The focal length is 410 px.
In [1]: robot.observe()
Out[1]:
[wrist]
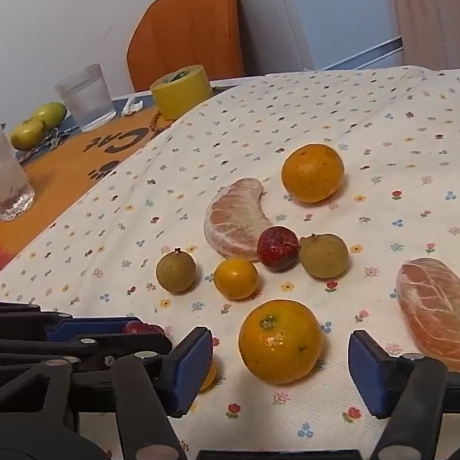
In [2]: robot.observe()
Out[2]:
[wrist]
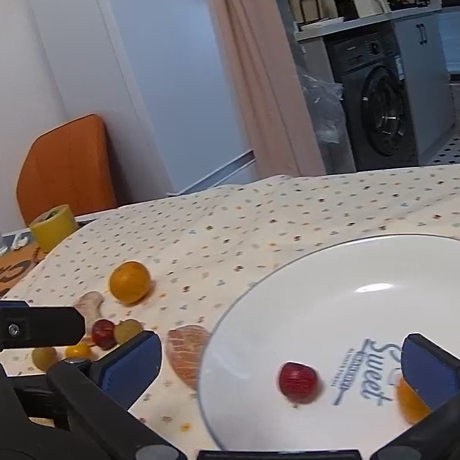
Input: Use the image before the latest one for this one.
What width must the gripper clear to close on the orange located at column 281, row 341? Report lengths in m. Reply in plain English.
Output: I'd put it at 0.039 meters.
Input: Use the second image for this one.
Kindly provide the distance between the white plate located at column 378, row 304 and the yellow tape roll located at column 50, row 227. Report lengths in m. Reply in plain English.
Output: It comes to 0.549 meters.
